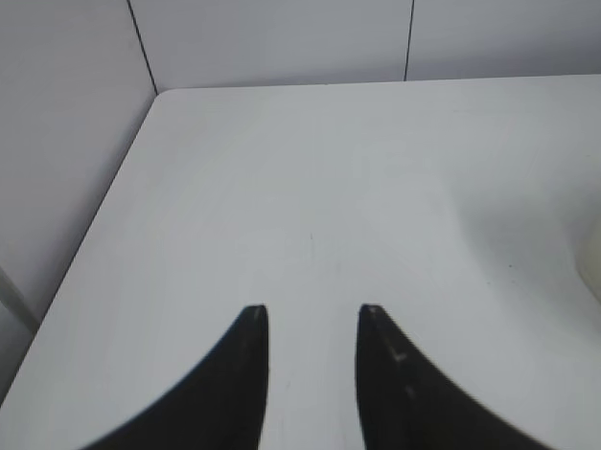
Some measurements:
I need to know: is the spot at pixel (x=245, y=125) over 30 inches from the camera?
no
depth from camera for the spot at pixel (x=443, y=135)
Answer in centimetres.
About 59.1 centimetres from the camera.
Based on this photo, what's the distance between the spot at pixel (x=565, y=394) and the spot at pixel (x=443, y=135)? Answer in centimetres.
I'd say 33.5 centimetres.
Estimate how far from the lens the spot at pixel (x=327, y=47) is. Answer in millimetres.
That's 664 millimetres.
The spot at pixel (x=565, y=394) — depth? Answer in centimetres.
35.9 centimetres, roughly.
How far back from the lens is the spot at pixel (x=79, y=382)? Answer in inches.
That's 14.8 inches.
